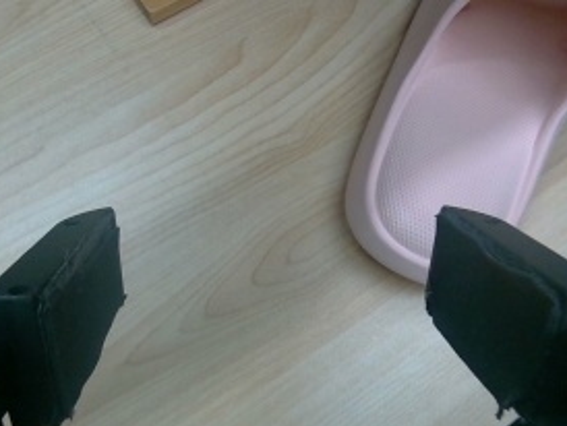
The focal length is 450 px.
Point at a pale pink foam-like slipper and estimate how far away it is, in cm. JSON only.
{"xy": [499, 63], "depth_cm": 26.0}
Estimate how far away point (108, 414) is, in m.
0.22
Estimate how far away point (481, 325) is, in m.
0.09
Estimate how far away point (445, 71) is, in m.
0.26
